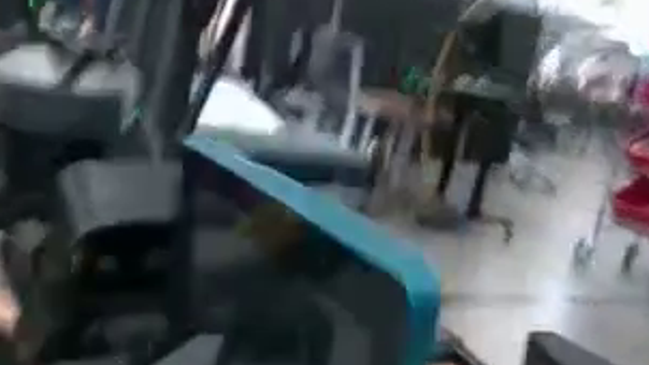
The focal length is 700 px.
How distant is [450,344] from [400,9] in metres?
3.357

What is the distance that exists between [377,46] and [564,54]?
3.671ft

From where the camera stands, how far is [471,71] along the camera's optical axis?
162.24 inches

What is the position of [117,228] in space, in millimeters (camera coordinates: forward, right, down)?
(250, -75, 17)

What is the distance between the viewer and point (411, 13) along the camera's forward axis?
4.017 metres

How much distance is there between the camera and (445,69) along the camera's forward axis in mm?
4101

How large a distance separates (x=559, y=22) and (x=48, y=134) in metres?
4.222

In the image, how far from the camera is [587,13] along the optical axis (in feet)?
13.897

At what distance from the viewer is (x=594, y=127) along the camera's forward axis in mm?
4176

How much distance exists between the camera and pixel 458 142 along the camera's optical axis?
4187 millimetres

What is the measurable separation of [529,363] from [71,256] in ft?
0.646

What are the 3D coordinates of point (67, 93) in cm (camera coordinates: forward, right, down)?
(29.2, -10.7, -3.7)

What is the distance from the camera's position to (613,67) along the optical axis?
4.178m

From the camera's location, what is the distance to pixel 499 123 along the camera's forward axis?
4189 mm

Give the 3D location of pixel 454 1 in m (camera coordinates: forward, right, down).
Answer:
(4.048, 0.734, -1.015)

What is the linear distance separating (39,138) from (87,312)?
0.081 metres

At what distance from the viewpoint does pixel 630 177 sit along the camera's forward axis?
3367 millimetres
